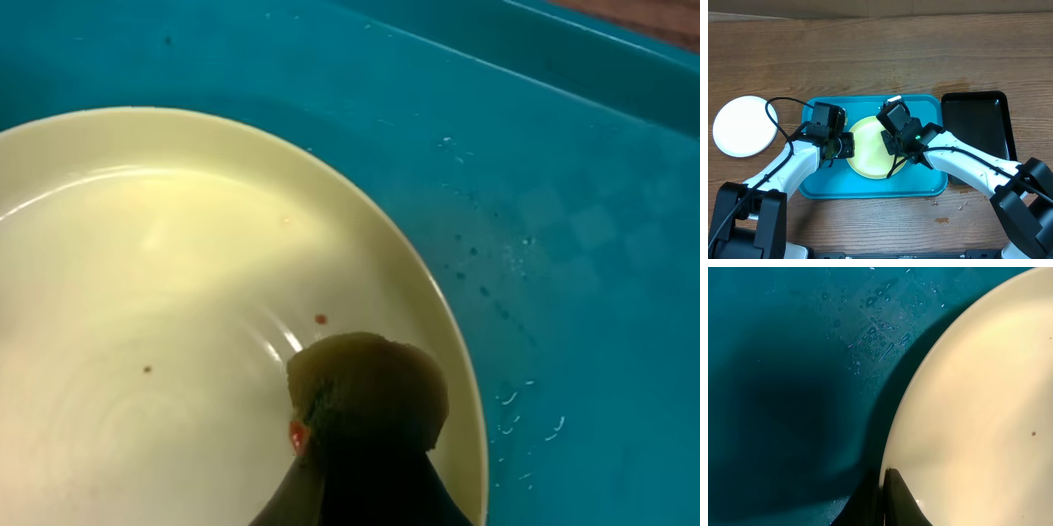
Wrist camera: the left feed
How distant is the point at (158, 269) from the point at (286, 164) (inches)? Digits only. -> 1.9
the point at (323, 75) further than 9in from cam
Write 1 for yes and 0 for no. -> 0
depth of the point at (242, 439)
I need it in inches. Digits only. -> 5.3
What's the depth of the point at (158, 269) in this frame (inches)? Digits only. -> 5.6
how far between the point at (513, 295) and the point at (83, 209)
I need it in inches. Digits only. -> 5.2
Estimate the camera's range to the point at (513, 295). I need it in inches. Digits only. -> 5.6
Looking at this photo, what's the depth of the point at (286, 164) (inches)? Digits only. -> 5.4
